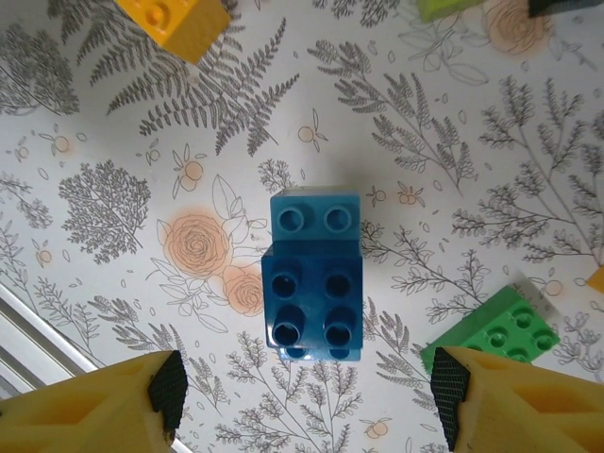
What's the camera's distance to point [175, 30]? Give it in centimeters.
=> 16.0 cm
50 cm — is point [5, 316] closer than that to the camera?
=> yes
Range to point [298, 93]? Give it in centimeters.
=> 19.5 cm
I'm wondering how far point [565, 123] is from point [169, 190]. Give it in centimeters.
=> 21.5 cm
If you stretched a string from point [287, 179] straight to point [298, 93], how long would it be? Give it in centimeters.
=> 4.6 cm
